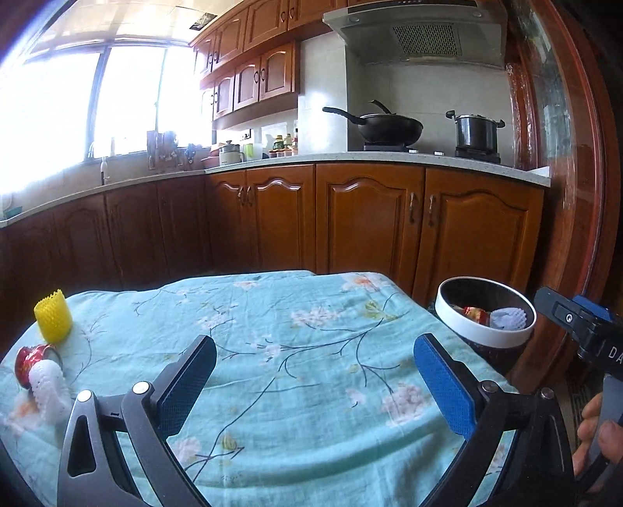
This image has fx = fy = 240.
the white-rimmed dark trash bin seen at <483, 335> further than 20 centimetres from cam
(yes/no)
Answer:
yes
Range to the pot seen at <477, 132>? In centimetres, please.
Answer:
69.1 centimetres
At what distance from the camera does point <381, 81> appear? In centimetres, please.
Answer:
107.4 centimetres
From the camera, how far is the wok seen at <389, 126>? In centimetres, please.
Answer:
85.7 centimetres
